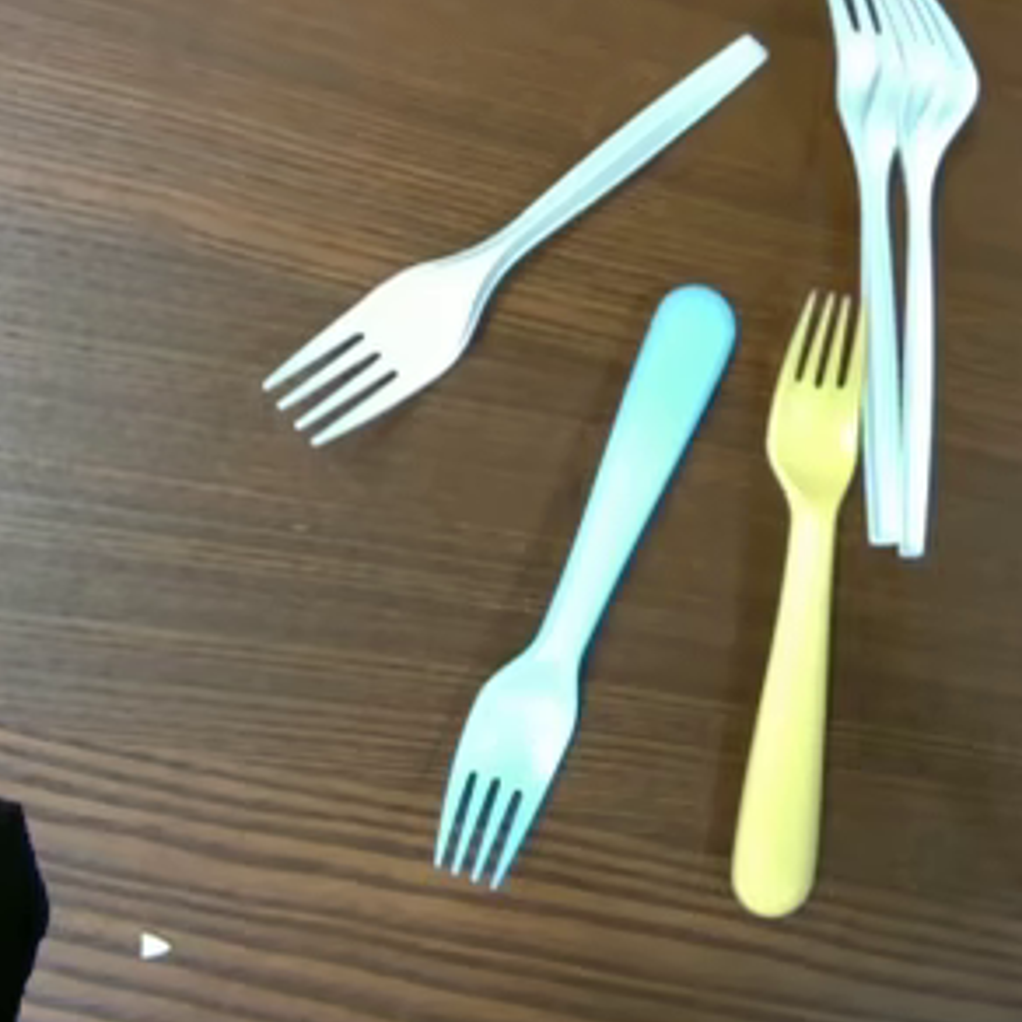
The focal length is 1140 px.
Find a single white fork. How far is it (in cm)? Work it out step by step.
Pixel: (509, 239)
Opposite edges: (295, 419), (765, 54)
Span in the image = √((765 - 295)² + (419 - 54)²) = 595 px
Actual span ≈ 16.2 cm
Distance = focal length · actual span / span in the image = 1140 · 16.2 / 595 = 31.0 cm
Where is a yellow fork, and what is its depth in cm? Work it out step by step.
Pixel: (792, 610)
Opposite edges: (774, 918), (825, 294)
Span in the image = √((825 - 774)² + (918 - 294)²) = 626 px
Actual span ≈ 16.3 cm
Distance = focal length · actual span / span in the image = 1140 · 16.3 / 626 = 29.7 cm
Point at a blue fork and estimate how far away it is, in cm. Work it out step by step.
Pixel: (589, 579)
Opposite edges: (460, 873), (702, 284)
Span in the image = √((702 - 460)² + (873 - 284)²) = 637 px
Actual span ≈ 16.1 cm
Distance = focal length · actual span / span in the image = 1140 · 16.1 / 637 = 28.8 cm
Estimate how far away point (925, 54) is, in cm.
31.1
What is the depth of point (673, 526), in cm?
29.7
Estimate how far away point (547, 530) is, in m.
0.290
